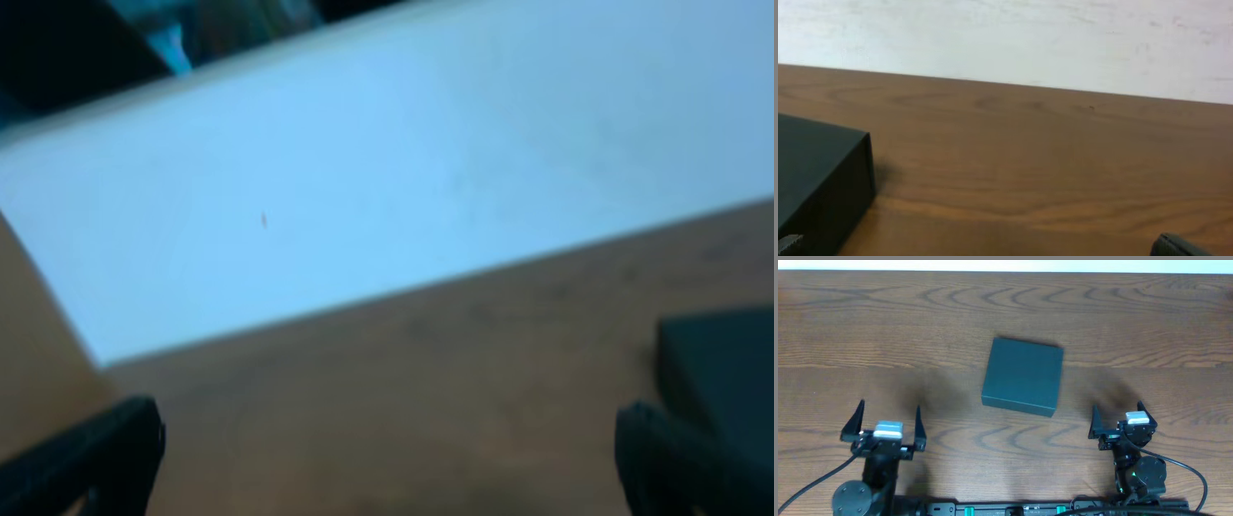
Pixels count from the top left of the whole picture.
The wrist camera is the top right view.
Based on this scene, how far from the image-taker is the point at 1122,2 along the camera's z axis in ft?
1.834

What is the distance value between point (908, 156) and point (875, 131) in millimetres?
75

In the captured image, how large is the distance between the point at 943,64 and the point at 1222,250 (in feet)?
1.537

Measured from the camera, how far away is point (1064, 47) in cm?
58.9

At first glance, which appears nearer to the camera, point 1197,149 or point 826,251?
point 826,251

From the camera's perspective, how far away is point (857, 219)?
11.59 inches

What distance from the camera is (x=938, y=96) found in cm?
54.4

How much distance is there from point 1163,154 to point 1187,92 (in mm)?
219

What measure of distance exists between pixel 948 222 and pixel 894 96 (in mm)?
283

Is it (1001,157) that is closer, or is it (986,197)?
(986,197)

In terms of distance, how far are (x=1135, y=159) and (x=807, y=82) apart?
0.521 meters

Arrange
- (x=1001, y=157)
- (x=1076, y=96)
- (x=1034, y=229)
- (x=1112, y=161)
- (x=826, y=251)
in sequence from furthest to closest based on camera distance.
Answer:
(x=1076, y=96) > (x=1112, y=161) > (x=1001, y=157) > (x=1034, y=229) > (x=826, y=251)

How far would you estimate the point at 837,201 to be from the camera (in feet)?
0.818

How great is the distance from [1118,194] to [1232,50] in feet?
1.282

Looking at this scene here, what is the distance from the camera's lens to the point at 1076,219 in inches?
13.76

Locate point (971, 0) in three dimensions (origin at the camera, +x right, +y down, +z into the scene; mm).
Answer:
(-56, -206, 540)

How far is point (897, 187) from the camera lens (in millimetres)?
346

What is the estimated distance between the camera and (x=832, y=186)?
238 mm

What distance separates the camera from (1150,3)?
0.563 m

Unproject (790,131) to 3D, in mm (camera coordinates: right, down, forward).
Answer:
(-188, 3, 267)

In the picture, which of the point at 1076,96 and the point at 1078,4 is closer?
the point at 1078,4

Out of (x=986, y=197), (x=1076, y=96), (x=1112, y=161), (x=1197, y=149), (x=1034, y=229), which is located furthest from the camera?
(x=1076, y=96)

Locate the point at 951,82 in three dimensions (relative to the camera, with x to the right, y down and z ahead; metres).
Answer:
(-0.099, -0.082, 0.594)
